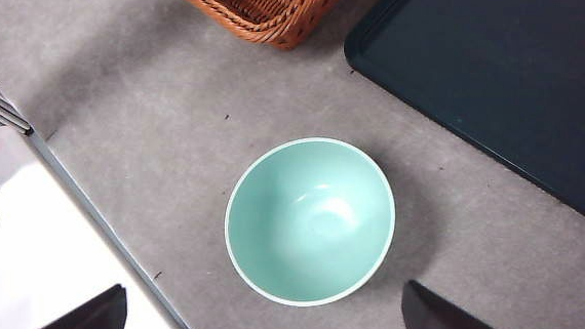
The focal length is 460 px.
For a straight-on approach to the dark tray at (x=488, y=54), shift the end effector 17.6cm to the right and 3.6cm up.
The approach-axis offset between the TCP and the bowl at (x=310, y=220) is 23.2cm.
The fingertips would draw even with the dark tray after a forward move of 27.5cm.
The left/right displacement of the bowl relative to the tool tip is 3.6cm to the right.
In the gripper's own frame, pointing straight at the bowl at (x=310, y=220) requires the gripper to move down.
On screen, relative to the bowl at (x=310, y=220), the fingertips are lower.
